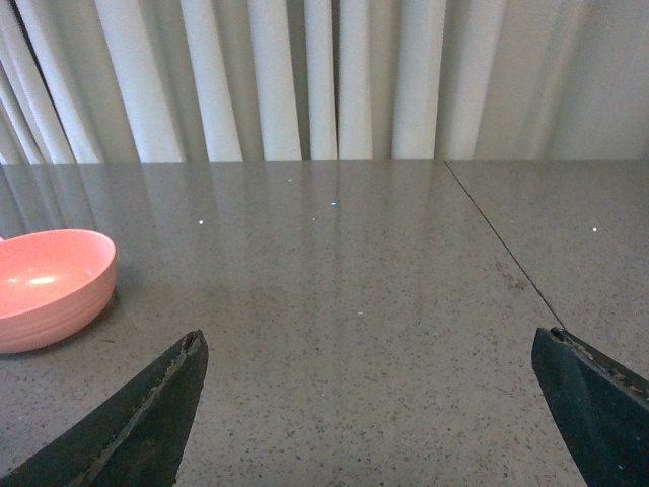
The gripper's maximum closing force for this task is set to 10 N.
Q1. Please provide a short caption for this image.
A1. Pink bowl on a speckled grey surface

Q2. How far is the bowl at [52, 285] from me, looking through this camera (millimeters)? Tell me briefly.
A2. Approximately 381 millimeters.

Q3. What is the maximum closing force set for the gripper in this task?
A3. The maximum closing force is set to 10 N.

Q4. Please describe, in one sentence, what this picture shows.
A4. A pink bowl rests at the left of a speckled grey surface with a pale, pleated curtain-like backdrop behind it, while two dark gripper fingers extend into view from the lower corners.

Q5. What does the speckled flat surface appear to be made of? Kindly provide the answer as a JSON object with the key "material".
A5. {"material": "stone or a stone-like composite"}

